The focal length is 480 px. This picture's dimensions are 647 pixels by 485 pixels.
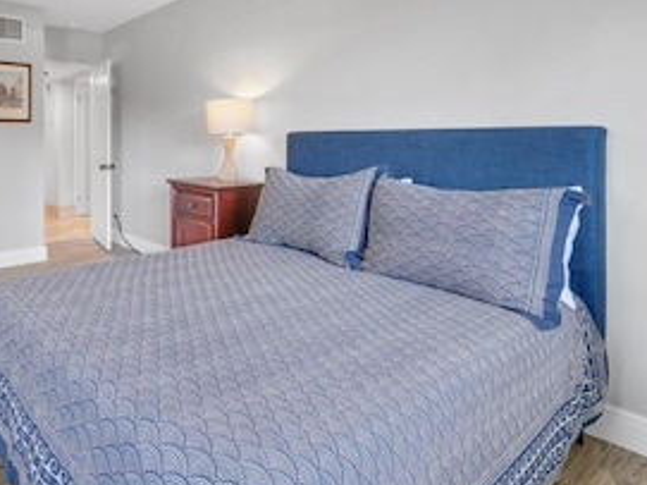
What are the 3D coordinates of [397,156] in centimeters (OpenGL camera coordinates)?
(32, 50, -286)

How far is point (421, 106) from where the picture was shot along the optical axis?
9.30 ft

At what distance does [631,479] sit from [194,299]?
171 cm

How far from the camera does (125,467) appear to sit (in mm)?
988

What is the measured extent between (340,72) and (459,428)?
2204 mm

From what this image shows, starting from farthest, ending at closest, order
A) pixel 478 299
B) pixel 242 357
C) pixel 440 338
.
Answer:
pixel 478 299 > pixel 440 338 > pixel 242 357

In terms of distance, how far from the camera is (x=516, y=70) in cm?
257

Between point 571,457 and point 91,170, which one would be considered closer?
point 571,457

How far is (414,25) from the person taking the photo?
9.08 ft

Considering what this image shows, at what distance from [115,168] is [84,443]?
13.8 ft

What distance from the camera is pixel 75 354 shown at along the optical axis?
1.26 metres

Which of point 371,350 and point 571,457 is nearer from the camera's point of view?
point 371,350

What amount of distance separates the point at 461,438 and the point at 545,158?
1.46m

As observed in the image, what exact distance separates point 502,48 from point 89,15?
3661mm

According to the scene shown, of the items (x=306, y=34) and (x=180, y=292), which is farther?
(x=306, y=34)

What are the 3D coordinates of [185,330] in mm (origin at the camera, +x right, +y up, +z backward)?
(-455, -270, -1520)

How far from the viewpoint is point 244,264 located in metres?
2.34

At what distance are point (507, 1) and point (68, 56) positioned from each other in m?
4.21

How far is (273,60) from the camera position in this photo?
3.37m

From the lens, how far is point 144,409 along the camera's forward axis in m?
1.08

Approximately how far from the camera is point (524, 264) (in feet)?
7.12

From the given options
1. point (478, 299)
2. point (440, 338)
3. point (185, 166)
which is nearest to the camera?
point (440, 338)

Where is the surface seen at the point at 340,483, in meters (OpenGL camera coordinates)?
(-0.01, -0.44, -1.08)
